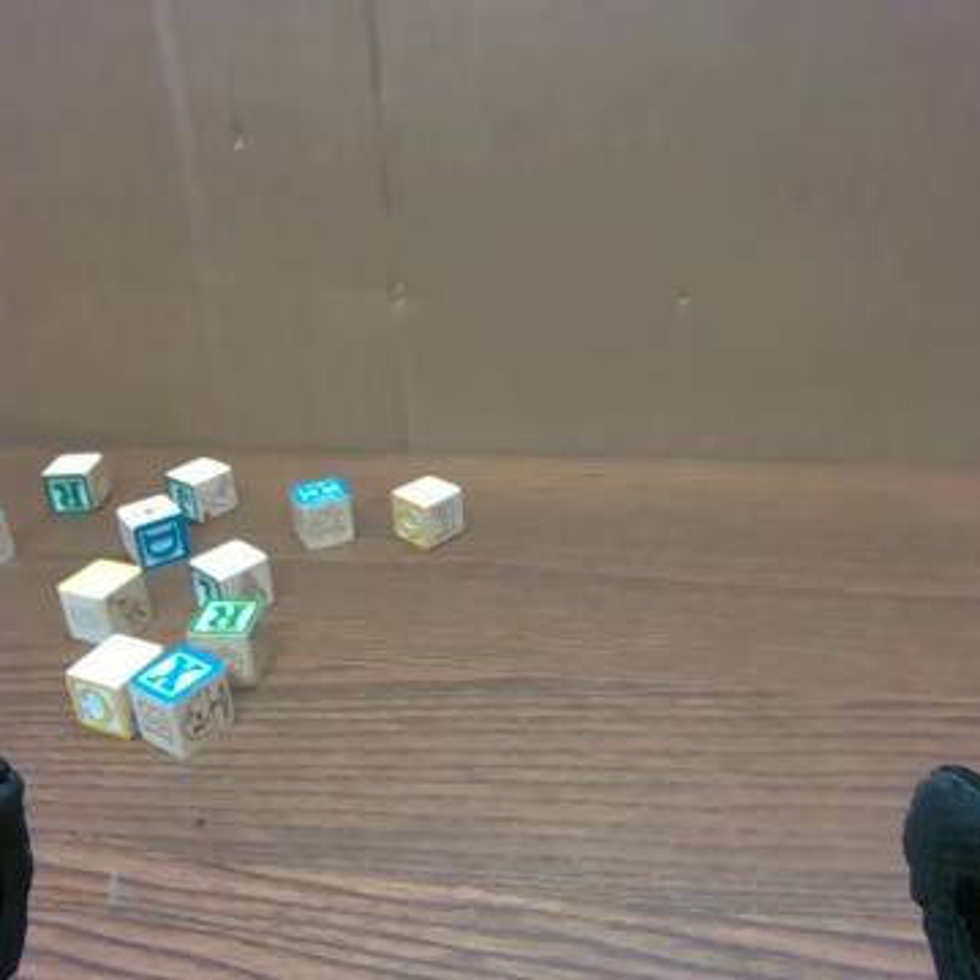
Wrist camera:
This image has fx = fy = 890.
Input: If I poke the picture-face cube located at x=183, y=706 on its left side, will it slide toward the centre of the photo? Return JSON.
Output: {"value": "yes"}
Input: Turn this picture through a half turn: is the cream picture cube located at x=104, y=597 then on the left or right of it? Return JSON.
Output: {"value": "right"}
